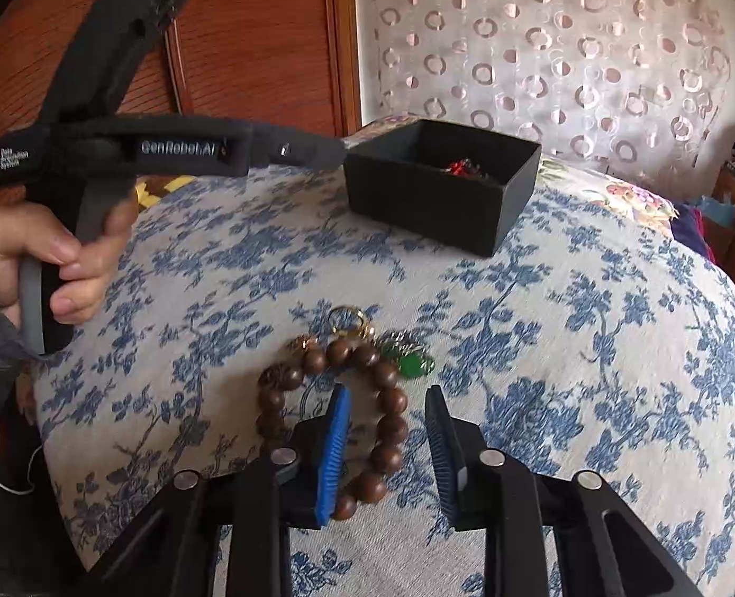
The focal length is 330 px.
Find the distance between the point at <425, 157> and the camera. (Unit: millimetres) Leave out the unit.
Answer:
311
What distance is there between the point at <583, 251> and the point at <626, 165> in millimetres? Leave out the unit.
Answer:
1946
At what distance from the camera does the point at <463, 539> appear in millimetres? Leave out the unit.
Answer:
98
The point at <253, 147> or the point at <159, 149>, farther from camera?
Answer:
point at <253, 147>
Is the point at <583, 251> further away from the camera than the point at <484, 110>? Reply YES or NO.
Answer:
NO.
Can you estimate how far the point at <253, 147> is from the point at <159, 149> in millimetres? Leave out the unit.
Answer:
40
